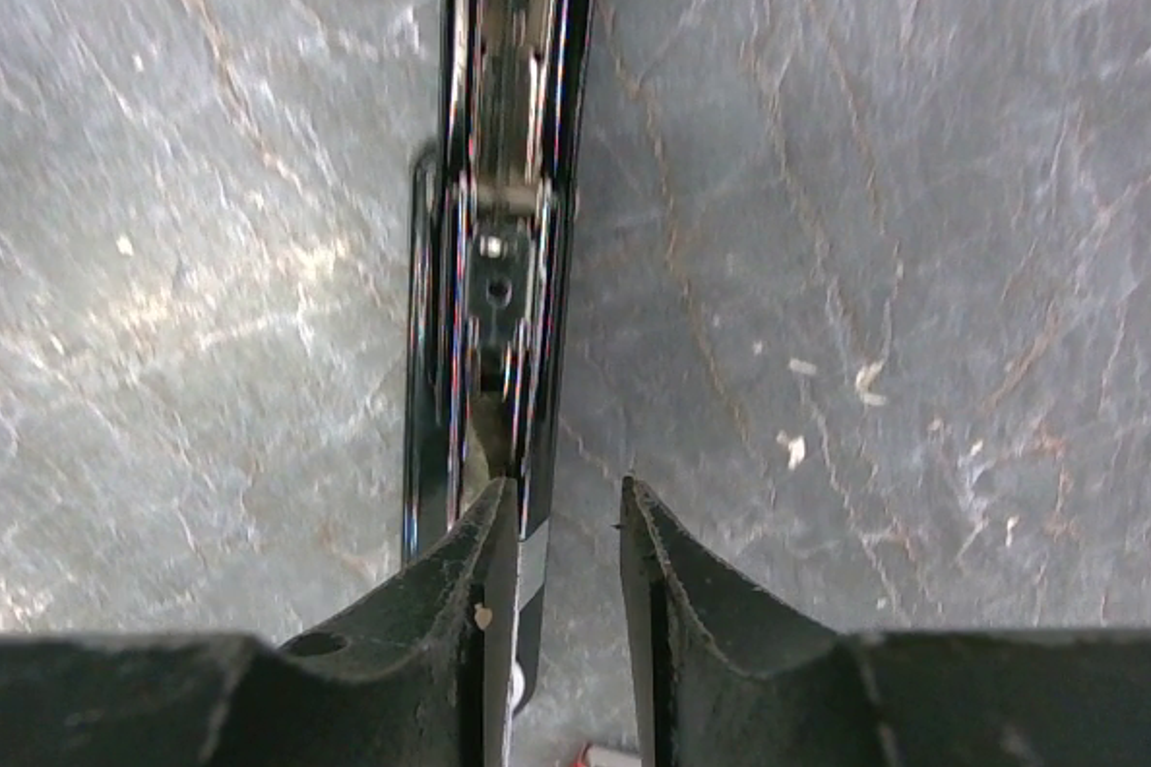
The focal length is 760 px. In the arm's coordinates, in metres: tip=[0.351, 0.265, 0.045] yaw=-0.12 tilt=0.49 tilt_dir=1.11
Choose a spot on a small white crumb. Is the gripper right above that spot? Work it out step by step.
Small white crumb: pixel (795, 446)
Where the gripper would land: (554, 460)
Offset right in the picture ≈ 0.063 m
Offset up in the picture ≈ -0.011 m
Picture right, in the arm's axes = (cos(yaw), sin(yaw)) = (cos(-0.12), sin(-0.12)) = (0.993, -0.120)
Picture up, in the arm's axes = (-sin(yaw), cos(yaw)) = (0.120, 0.993)
Move = offset right * picture right + offset up * picture up = 0.063 * (0.993, -0.120) + (-0.011) * (0.120, 0.993) = (0.061, -0.018) m
Target = tip + move = (0.351, 0.265) + (0.061, -0.018) = (0.412, 0.247) m
Length of the move = sqrt(0.061^2 + (-0.018)^2) = 0.064 m
Lined up (within 0.02 m)? 0.064 >= 0.02, so no
